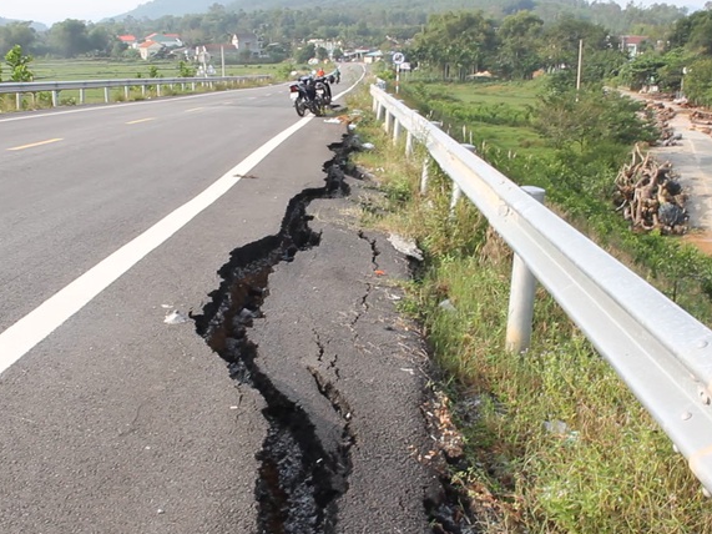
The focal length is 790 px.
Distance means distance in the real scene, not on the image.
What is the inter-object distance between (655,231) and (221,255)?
21.5 m

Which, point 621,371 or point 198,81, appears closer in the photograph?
point 621,371

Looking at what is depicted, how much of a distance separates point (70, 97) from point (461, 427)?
82.9 feet

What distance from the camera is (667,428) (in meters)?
2.05

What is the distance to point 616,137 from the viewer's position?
46.6m

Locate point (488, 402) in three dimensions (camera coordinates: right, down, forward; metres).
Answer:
(0.56, 0.57, 3.35)

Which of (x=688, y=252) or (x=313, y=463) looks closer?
(x=313, y=463)

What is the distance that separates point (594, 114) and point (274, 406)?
47.2 m

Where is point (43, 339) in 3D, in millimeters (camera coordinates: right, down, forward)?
(-1456, 339, 3669)

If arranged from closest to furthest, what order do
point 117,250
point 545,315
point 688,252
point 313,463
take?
point 313,463
point 545,315
point 117,250
point 688,252

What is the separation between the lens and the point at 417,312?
440cm

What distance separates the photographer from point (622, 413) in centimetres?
315

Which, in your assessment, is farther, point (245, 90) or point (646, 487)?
point (245, 90)

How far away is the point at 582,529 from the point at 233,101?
26104 mm

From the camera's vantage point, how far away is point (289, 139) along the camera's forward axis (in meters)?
13.4

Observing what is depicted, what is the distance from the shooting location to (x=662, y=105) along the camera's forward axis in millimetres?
75734

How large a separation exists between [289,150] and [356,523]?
377 inches

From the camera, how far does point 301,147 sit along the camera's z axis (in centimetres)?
1198

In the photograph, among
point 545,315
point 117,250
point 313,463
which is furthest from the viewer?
point 117,250

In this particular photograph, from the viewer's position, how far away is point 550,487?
257 cm

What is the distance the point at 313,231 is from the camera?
20.7 feet

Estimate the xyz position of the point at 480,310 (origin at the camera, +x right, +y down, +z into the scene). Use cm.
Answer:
(69, 24, 441)

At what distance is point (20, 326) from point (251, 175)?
17.4 feet
